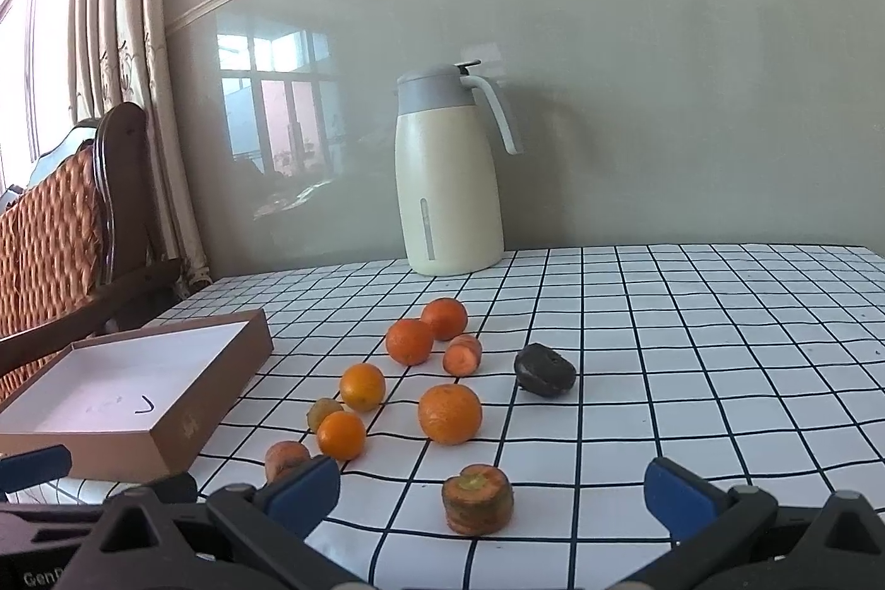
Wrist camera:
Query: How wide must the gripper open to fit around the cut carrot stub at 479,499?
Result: 3.4 cm wide.
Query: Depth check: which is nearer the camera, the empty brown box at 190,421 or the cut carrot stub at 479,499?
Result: the cut carrot stub
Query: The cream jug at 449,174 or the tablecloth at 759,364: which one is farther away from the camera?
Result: It would be the cream jug.
